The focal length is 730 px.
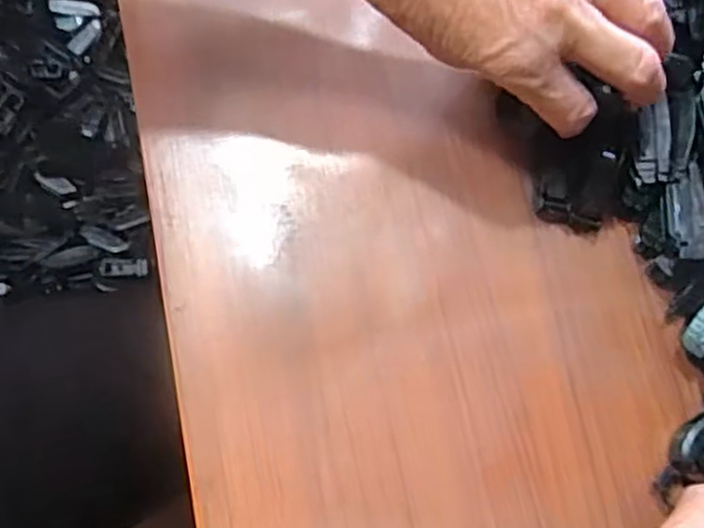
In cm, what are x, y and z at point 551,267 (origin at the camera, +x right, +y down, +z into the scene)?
(10.0, 0.2, 36.2)

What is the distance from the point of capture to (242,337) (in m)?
0.344

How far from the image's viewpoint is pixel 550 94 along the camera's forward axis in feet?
0.969

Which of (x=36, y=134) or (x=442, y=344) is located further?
(x=36, y=134)

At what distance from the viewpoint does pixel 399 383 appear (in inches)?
13.73

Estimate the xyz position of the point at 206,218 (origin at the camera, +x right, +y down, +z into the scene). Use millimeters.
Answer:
(-71, -22, 359)

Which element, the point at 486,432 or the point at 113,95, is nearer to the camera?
the point at 486,432

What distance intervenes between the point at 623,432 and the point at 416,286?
121mm

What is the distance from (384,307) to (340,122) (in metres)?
0.099

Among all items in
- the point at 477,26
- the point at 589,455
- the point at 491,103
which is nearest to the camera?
the point at 477,26

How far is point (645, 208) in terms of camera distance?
353 mm

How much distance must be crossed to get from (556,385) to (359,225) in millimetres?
125

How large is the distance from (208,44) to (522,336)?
8.60 inches

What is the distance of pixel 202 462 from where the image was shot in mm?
329

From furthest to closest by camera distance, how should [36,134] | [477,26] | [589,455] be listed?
[36,134] → [589,455] → [477,26]

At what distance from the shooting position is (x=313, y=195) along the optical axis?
0.362 meters

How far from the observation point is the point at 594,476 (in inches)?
13.27

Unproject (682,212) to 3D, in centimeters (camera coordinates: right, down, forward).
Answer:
(15.6, -2.4, 33.7)

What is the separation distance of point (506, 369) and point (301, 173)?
0.140 meters

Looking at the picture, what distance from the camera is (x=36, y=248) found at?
75.1cm

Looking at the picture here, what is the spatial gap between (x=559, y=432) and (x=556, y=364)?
0.033 m

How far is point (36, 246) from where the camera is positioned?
0.752 meters

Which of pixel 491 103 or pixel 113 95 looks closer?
pixel 491 103
